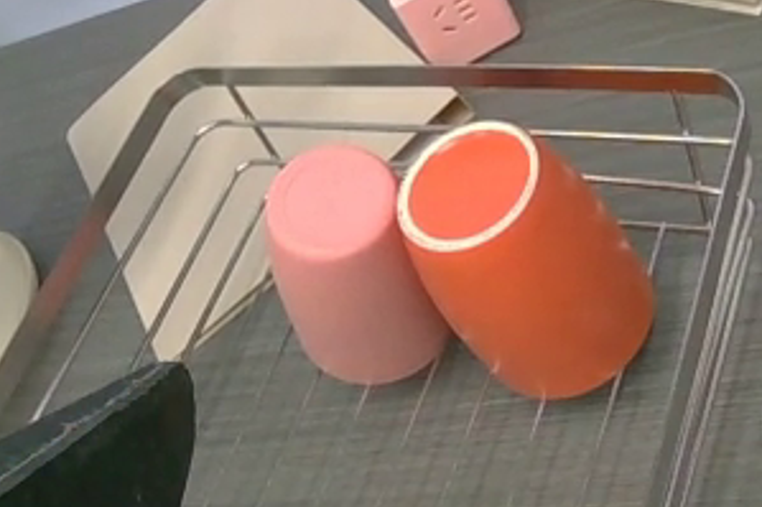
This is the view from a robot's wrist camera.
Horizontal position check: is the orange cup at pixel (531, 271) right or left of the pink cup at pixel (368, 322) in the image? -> Right.
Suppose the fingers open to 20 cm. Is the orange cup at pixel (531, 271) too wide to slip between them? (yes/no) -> No.
